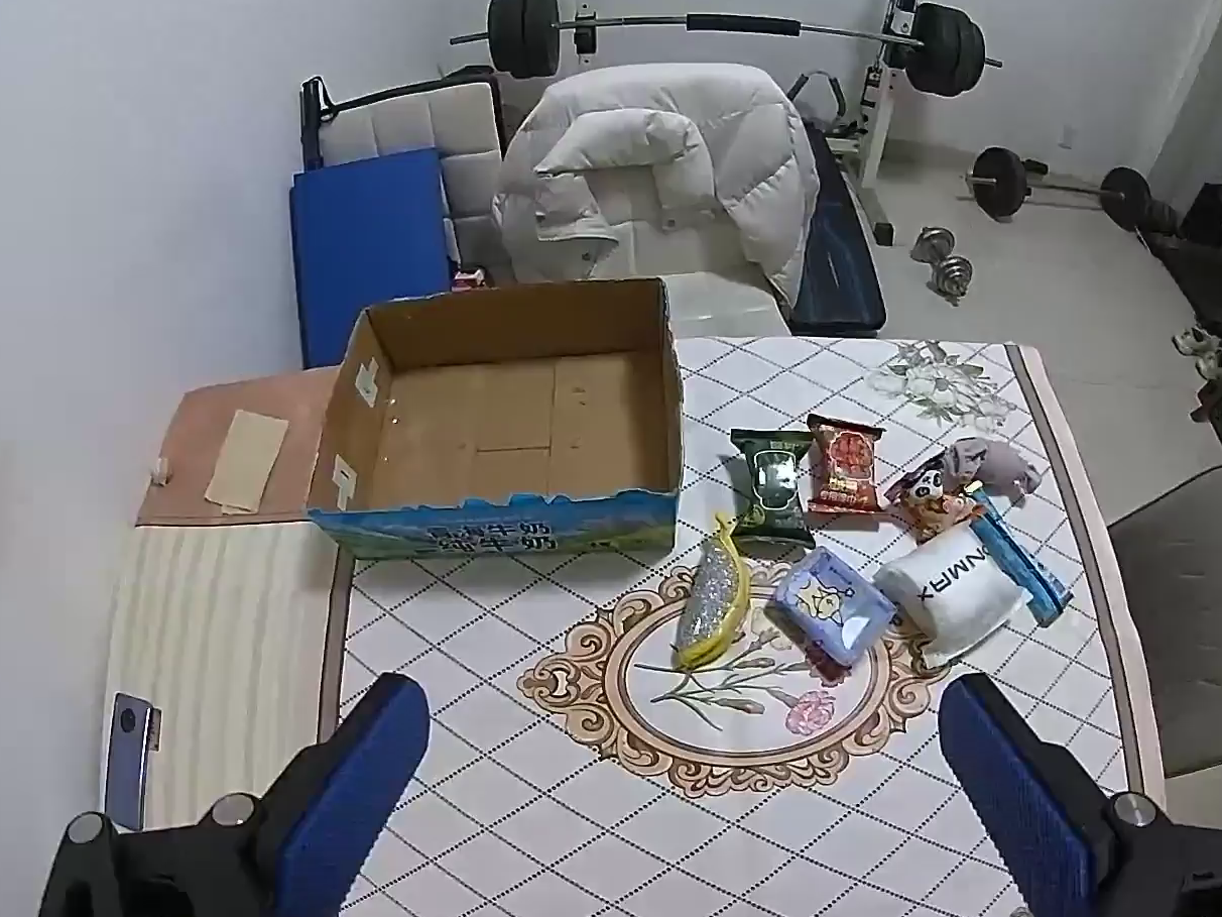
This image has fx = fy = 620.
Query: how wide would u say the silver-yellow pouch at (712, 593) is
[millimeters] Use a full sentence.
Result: The real width of the silver-yellow pouch at (712, 593) is roughly 51 mm.
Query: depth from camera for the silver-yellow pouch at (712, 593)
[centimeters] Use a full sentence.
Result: In camera coordinates, the silver-yellow pouch at (712, 593) has a depth of 51.0 cm.
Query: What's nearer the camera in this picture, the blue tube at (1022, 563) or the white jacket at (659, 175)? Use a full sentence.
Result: Of the blue tube at (1022, 563) and the white jacket at (659, 175), the shallower in depth is the blue tube.
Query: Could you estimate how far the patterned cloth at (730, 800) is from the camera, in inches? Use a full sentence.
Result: Relative to the camera, the patterned cloth at (730, 800) sits at a depth of 17.9 in.
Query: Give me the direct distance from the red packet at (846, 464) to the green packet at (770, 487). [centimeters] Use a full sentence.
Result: The red packet at (846, 464) and the green packet at (770, 487) sit about 8.3 cm from each other.
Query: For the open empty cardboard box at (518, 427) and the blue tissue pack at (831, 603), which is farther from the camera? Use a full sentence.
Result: Looking at the open empty cardboard box at (518, 427) and the blue tissue pack at (831, 603), the one further back is the open empty cardboard box.
